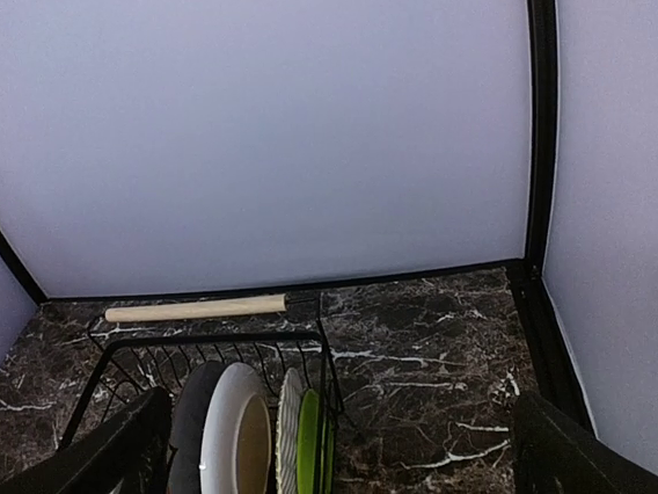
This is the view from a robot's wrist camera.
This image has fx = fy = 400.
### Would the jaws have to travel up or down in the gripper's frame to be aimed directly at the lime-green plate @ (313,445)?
down

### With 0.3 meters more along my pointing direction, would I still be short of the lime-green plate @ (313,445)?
no

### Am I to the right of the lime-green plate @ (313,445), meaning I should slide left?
yes

